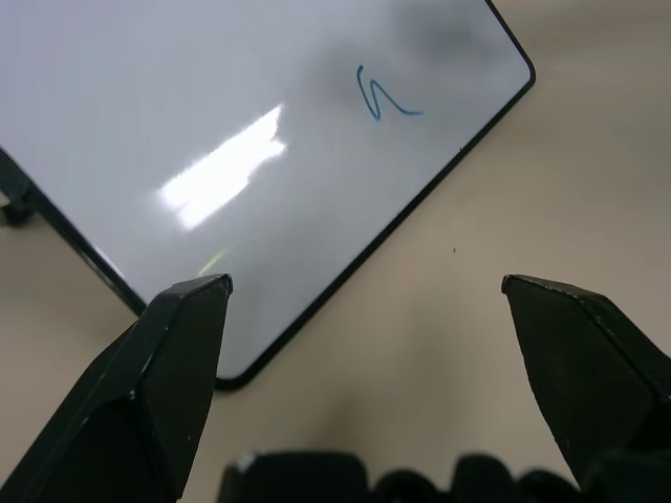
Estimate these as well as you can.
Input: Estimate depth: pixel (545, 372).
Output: 85 mm.
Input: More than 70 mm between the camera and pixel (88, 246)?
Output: Yes.
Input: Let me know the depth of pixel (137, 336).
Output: 65 mm.
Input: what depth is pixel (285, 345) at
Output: 173 mm.
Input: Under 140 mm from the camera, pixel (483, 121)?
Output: No.
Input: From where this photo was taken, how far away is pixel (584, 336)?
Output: 72 mm.
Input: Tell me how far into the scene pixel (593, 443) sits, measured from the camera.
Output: 69 mm.
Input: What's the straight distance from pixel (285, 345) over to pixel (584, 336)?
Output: 122 mm.
